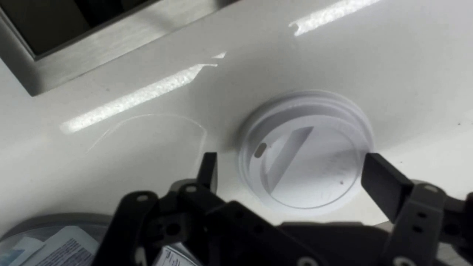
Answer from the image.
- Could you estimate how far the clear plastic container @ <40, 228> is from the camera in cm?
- 20.1 cm
